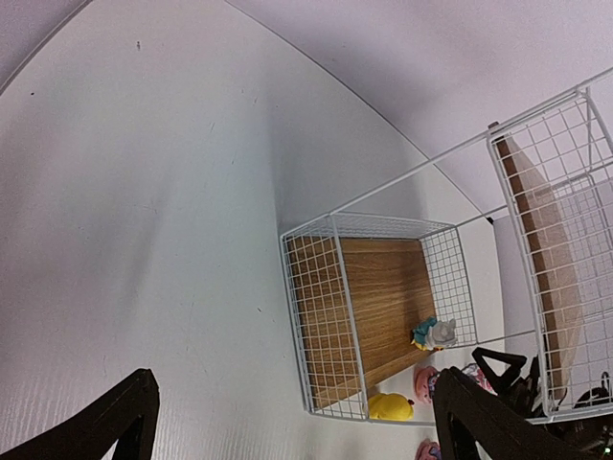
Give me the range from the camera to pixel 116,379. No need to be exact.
8 inches.
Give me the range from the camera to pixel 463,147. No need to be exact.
8 inches.
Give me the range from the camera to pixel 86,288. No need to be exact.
9 inches.
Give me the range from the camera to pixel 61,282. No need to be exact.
8 inches.
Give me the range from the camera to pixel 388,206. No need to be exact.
21 inches.
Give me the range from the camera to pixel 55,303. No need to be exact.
8 inches.
